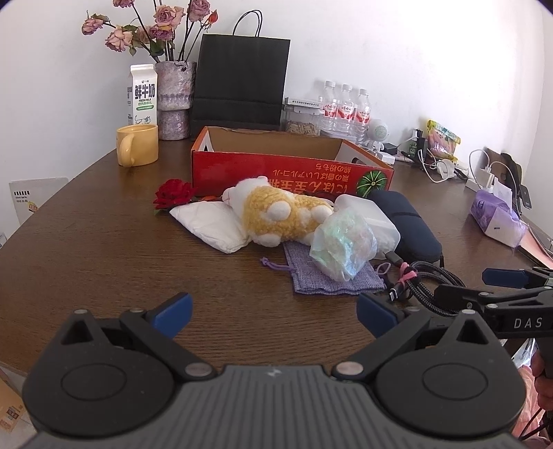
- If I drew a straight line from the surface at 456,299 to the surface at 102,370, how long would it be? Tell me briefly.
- roughly 0.219 m
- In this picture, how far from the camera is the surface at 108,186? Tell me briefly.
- About 0.377 m.
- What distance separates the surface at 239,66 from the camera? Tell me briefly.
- Close to 0.607 m.
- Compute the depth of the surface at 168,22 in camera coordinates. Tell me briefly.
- Approximately 0.431 m.
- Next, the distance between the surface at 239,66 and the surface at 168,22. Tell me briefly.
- approx 0.242 m
